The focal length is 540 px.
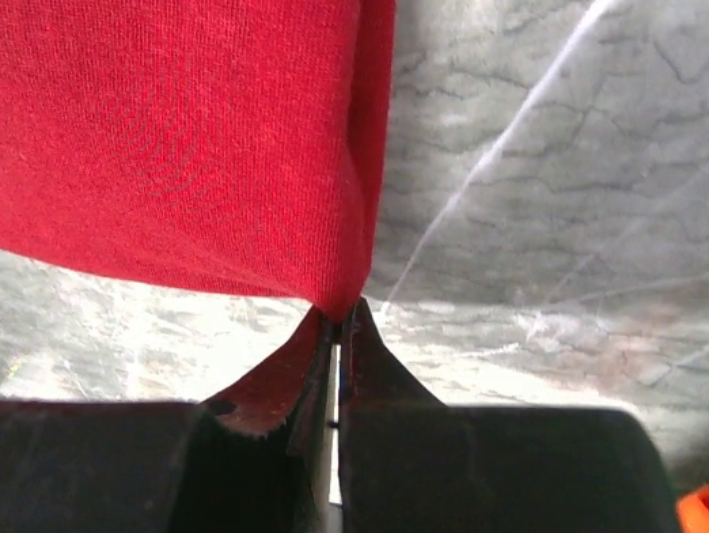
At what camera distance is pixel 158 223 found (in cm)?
14.3

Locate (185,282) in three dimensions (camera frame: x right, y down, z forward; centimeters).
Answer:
(-5.3, 0.5, 16.8)

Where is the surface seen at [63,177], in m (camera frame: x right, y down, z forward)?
(-0.077, -0.023, 0.140)

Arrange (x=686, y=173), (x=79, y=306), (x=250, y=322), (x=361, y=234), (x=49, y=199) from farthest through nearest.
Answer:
(x=79, y=306) → (x=250, y=322) → (x=49, y=199) → (x=361, y=234) → (x=686, y=173)

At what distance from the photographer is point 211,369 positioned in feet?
0.740

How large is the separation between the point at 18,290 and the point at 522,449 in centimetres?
24.3

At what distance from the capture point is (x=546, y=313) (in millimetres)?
138

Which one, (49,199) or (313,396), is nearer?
(313,396)

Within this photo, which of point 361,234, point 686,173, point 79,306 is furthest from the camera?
point 79,306

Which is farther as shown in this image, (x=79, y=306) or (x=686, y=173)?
(x=79, y=306)

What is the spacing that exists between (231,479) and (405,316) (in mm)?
116

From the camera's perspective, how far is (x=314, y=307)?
135 millimetres

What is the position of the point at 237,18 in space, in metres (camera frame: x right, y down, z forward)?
(-0.021, -0.045, 0.095)

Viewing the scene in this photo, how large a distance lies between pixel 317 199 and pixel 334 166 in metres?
0.010

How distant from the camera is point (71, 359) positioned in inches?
10.49

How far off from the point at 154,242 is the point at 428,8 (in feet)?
0.333

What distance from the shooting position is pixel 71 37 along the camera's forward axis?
0.107 m

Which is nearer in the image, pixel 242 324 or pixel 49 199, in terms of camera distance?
pixel 49 199

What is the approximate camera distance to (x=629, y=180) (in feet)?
0.335

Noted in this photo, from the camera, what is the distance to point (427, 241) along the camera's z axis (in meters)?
0.131

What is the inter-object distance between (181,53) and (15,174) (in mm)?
74

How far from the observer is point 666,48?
8.2cm

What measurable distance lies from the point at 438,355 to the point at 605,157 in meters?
0.086
